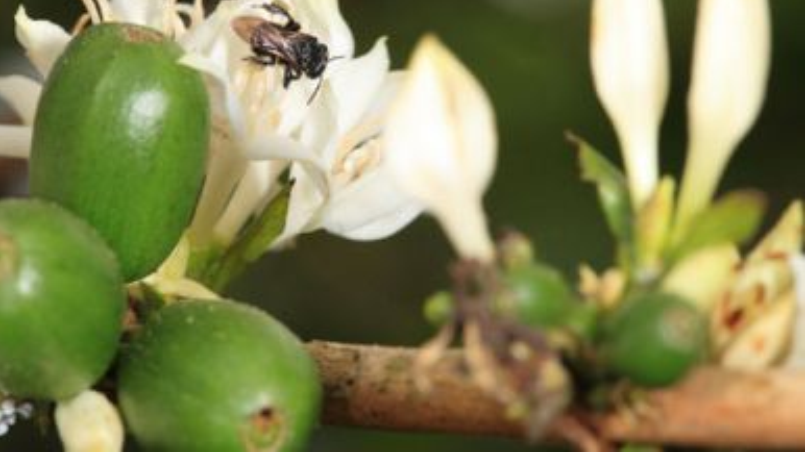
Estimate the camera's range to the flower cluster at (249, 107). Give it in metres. Around 0.168 meters
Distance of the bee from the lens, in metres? Around 0.166 meters
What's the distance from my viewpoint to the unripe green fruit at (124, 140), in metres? Around 0.156 meters
